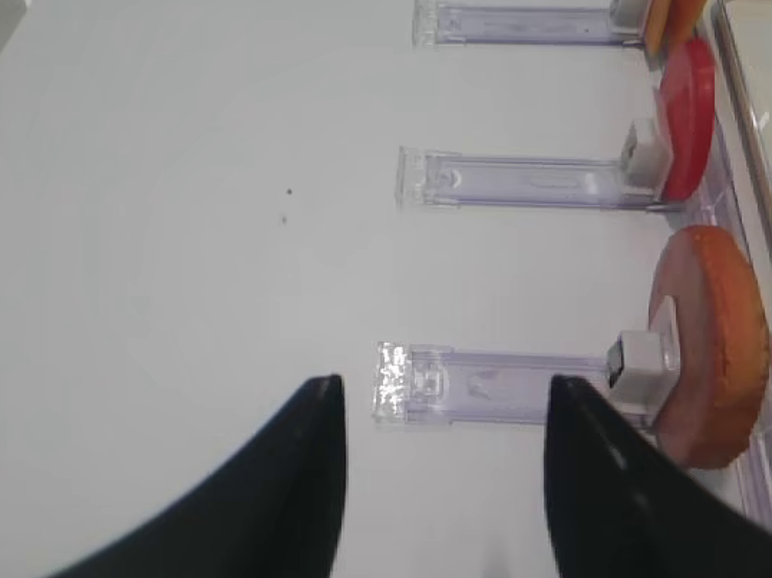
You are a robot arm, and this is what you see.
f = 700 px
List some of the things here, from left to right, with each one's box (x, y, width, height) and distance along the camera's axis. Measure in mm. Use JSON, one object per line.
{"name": "clear plastic rail", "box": [373, 341, 273, 86], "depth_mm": 334}
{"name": "clear plastic rail", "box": [396, 148, 283, 63], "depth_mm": 406}
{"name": "clear plastic rail", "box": [413, 0, 228, 47], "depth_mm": 484}
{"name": "orange toy bread slice", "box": [649, 225, 122, 244], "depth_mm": 248}
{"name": "red toy tomato slice", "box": [659, 39, 56, 163], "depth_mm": 343}

